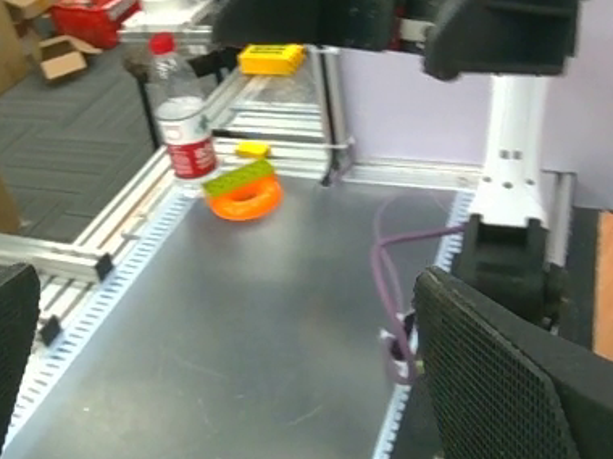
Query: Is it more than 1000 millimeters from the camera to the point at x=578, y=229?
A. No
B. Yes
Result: A.
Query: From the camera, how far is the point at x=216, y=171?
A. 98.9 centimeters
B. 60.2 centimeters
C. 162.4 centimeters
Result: A.
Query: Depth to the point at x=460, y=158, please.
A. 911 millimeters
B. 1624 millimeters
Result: A.
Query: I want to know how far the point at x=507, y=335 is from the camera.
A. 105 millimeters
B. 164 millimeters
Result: A.
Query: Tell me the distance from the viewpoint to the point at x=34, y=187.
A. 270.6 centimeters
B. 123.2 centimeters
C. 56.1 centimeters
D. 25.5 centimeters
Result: A.
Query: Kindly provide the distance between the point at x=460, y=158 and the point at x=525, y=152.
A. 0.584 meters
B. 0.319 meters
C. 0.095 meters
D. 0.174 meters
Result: B.
